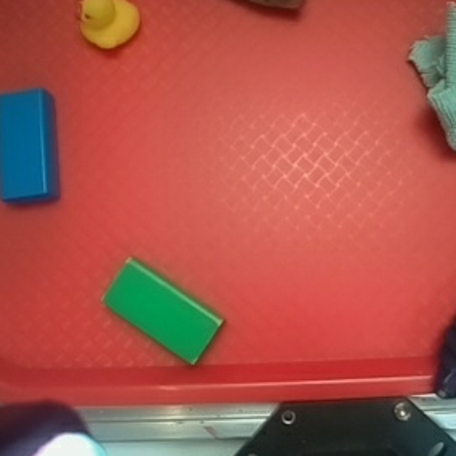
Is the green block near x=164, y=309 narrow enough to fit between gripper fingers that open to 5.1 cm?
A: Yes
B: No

A

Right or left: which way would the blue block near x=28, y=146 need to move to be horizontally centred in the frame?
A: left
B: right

B

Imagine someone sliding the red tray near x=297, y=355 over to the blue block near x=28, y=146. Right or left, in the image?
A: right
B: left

B

